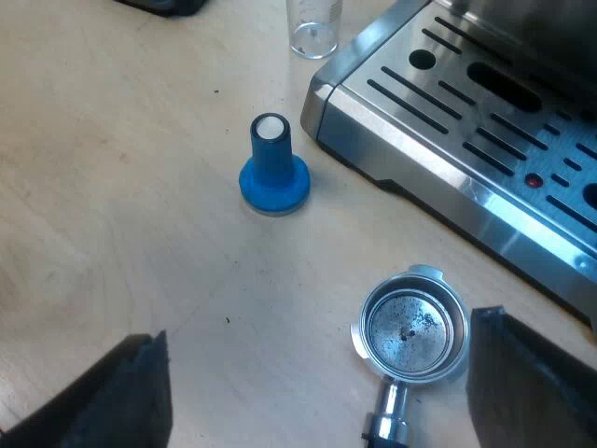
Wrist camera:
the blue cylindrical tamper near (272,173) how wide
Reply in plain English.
Close to 0.043 metres.

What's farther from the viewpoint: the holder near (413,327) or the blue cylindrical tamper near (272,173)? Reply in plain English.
The blue cylindrical tamper is more distant.

